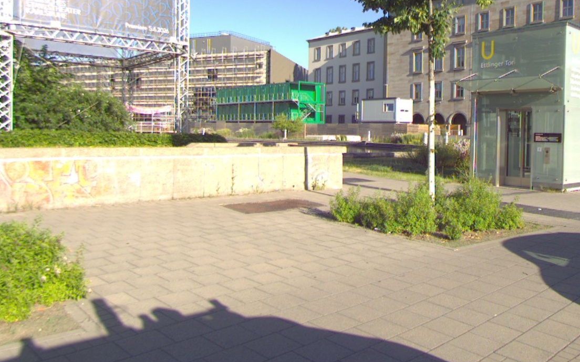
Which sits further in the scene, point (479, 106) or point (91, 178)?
point (479, 106)

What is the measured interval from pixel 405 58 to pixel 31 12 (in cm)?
6518

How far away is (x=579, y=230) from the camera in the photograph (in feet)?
24.7

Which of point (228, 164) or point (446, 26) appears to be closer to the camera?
point (446, 26)

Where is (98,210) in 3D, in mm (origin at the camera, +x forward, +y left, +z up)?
(8428, 2927, -414)

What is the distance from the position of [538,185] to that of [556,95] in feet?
7.63

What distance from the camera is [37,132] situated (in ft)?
43.8

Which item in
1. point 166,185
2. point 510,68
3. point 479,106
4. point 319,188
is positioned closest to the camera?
point 166,185

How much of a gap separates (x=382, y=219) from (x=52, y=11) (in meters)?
11.4

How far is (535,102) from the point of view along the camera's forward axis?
13.2 metres

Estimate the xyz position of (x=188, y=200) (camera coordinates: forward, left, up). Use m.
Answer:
(9.48, 1.76, -0.32)

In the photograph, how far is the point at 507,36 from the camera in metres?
13.7

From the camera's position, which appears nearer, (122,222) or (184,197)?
(122,222)

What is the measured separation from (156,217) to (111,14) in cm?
945

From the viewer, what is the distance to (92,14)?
49.0 feet

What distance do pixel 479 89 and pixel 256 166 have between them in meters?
7.43

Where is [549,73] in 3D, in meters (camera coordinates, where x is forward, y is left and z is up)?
(12.83, -6.75, 2.68)

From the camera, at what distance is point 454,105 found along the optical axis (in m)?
67.3

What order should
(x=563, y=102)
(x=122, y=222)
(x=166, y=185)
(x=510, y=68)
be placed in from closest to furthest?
1. (x=122, y=222)
2. (x=166, y=185)
3. (x=563, y=102)
4. (x=510, y=68)

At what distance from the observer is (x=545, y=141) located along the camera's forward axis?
13.1 meters

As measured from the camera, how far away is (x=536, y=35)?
13080mm

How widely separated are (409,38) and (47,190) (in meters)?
70.5

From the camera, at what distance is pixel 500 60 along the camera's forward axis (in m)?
13.9
